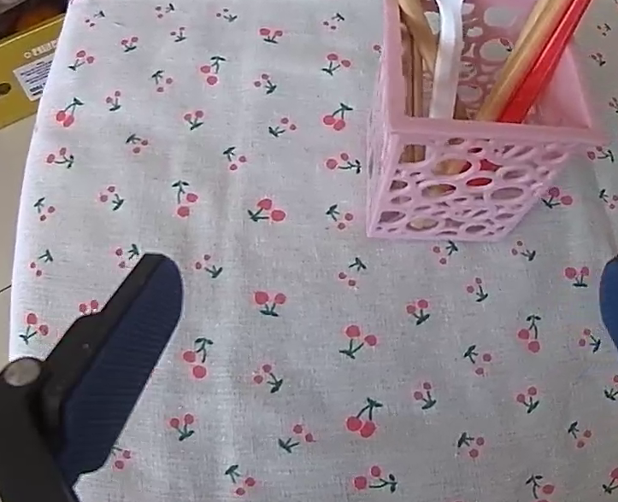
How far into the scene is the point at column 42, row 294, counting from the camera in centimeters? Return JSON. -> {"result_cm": 23.3}
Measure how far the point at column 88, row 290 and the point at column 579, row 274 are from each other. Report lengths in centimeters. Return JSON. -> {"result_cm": 24.0}
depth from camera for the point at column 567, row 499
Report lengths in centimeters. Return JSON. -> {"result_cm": 20.4}
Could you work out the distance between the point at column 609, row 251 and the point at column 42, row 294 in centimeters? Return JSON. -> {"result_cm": 28.7}
